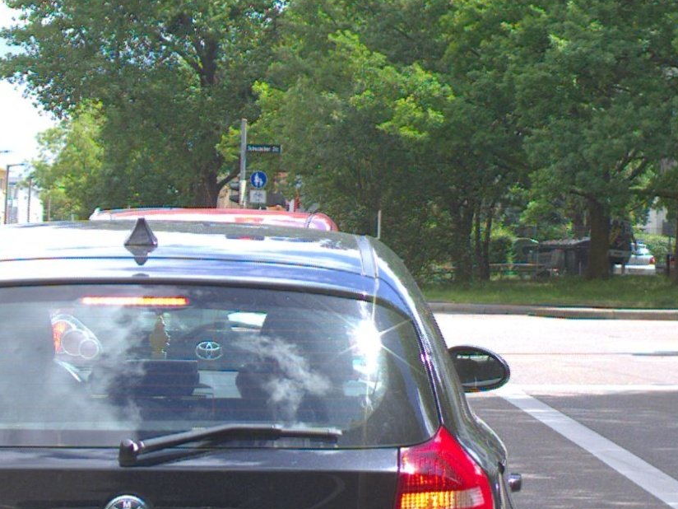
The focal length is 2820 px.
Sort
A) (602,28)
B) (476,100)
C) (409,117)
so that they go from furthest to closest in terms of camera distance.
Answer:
1. (409,117)
2. (476,100)
3. (602,28)

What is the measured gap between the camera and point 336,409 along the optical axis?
5.93 m

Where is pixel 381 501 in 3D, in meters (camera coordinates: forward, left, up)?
(5.46, -0.08, -0.47)

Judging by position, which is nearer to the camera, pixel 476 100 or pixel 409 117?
pixel 476 100

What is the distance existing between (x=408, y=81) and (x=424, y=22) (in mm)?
7172

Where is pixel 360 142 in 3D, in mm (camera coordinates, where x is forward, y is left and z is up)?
(69275, -530, 2715)

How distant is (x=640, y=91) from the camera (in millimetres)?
65203

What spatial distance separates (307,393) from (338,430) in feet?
0.34

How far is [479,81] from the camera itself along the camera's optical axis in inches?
2569

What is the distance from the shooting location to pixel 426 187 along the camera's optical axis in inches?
2693

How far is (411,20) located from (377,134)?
11.0 feet

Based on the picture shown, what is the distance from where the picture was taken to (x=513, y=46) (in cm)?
6409

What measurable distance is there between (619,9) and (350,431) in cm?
5250

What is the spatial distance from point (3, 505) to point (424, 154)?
209 feet

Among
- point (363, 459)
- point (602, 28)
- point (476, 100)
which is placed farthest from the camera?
point (476, 100)

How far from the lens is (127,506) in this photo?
5330 mm

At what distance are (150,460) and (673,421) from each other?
48.4ft

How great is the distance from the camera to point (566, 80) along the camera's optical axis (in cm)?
5870

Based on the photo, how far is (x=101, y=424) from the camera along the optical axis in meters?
5.88

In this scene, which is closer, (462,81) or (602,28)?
(602,28)

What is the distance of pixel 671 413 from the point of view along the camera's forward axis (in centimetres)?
2066

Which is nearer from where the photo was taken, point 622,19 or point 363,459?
point 363,459

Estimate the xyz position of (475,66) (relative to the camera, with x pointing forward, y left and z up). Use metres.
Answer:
(69.31, -3.36, 4.59)
